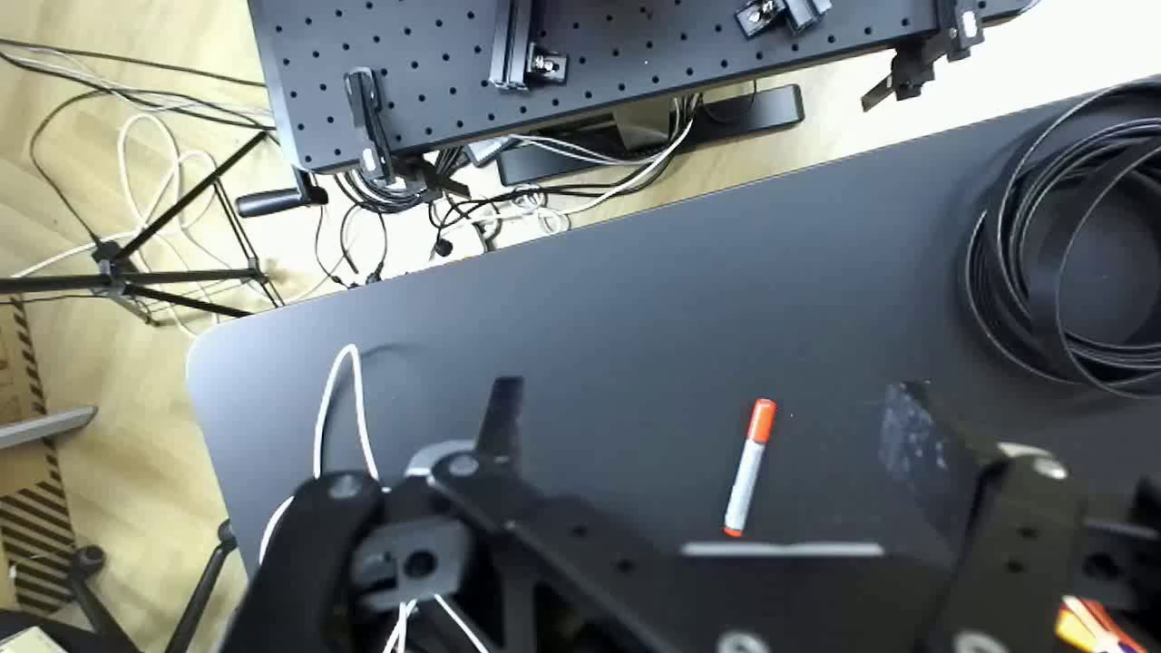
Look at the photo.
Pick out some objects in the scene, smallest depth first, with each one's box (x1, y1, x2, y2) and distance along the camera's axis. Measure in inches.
- black cable coil: [962, 82, 1161, 398]; 20.9 in
- red and white marker: [724, 398, 776, 537]; 23.6 in
- black perforated metal board: [249, 0, 936, 171]; 24.7 in
- black tripod: [0, 132, 284, 324]; 48.8 in
- cardboard box: [0, 306, 75, 615]; 62.6 in

